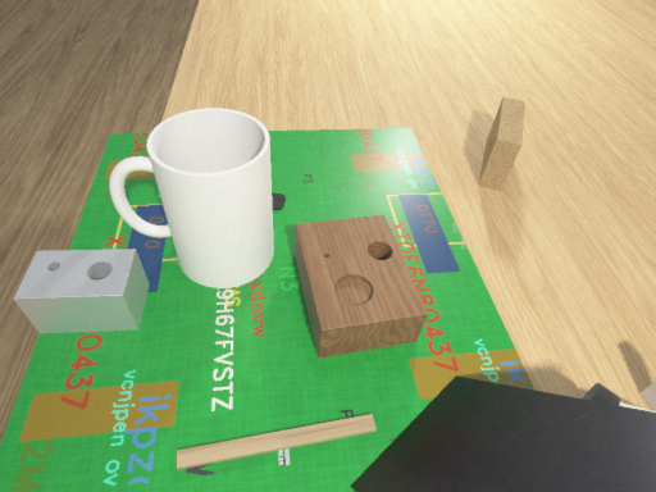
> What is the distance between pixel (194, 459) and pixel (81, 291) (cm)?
13.2
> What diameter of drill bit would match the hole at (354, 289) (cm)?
2.8
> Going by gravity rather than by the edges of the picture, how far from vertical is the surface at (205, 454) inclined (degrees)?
89
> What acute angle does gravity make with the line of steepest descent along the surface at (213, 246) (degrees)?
0
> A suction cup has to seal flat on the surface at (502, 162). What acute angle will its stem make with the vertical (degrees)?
90
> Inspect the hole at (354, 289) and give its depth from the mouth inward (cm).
0.4
